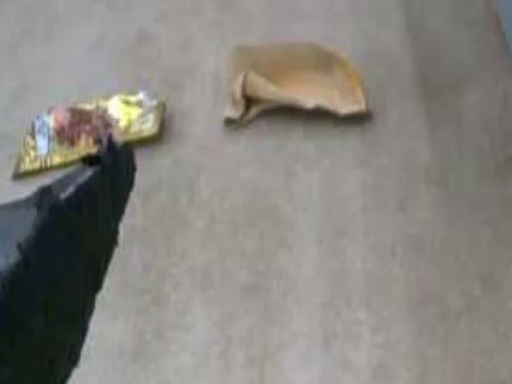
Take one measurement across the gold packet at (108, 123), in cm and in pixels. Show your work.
Real size ≈ 19.8 cm
Edge pixels: (21, 147), (164, 109)
Size in pixels = √((164 − 21)² + (147 − 109)²) = 148 px
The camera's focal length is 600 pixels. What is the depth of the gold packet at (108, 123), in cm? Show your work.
Distance from the camera = focal length × real size / size in pixels = 600 × 19.8 / 148 = 80.3 cm
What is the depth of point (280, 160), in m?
0.701
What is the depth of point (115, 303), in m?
0.623
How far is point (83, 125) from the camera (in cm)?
77.4
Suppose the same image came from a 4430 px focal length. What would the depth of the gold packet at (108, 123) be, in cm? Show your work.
Distance from the camera = focal length × real size / size in pixels = 4430 × 19.8 / 148 = 592.7 cm
